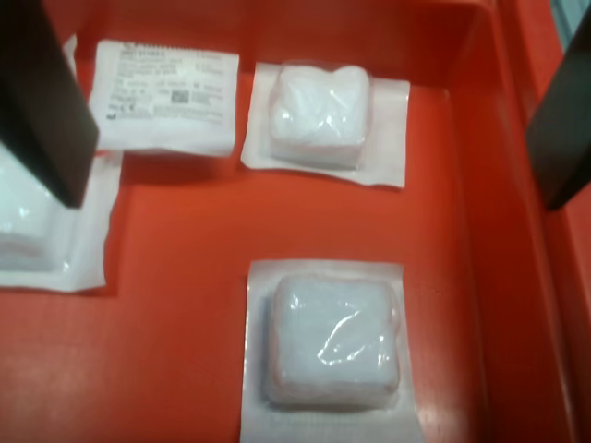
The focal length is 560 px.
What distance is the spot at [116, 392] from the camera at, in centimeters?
Roughly 23.0 cm from the viewpoint.

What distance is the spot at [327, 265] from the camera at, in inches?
10.3 in.

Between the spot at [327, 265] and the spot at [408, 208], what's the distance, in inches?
About 2.2 in, straight-line.

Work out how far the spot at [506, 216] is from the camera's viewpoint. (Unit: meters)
I'd estimate 0.238 m.

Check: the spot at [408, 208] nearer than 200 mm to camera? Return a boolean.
False

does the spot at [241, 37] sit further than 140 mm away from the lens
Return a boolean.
True

